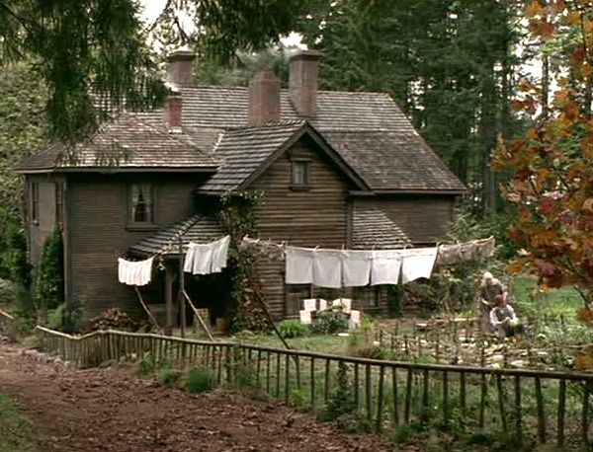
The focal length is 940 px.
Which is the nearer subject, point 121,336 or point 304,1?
point 304,1

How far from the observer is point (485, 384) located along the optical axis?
9.93 metres

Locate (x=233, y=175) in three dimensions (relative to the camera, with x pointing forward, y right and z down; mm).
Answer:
(27141, -1808, -1467)

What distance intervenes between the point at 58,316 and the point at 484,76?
2506 cm

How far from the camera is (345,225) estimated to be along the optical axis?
2861 centimetres

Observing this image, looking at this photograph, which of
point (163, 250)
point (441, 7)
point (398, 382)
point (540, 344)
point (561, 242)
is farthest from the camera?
point (441, 7)

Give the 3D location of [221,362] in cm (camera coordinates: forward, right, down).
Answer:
(1449, -115, 211)

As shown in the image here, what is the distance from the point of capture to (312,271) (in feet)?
74.8

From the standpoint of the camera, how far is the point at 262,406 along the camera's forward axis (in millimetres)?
12695

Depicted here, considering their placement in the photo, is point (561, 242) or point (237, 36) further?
point (237, 36)

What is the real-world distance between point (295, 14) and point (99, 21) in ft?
7.34

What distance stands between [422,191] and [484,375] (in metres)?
24.0

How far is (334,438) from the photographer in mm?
10445

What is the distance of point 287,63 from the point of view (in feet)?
138

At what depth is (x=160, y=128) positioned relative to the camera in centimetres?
2994

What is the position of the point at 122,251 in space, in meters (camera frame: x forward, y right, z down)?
(27.92, -5.17, 0.75)

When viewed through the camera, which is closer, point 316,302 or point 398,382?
point 398,382

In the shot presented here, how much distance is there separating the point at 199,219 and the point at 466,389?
1682 centimetres

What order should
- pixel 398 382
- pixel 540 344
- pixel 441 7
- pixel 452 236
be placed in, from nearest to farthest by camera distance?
pixel 398 382
pixel 540 344
pixel 452 236
pixel 441 7

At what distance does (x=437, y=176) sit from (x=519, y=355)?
1932 centimetres

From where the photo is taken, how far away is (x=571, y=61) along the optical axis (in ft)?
20.3

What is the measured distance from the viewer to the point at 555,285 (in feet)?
19.7

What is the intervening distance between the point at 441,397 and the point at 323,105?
25.9 metres
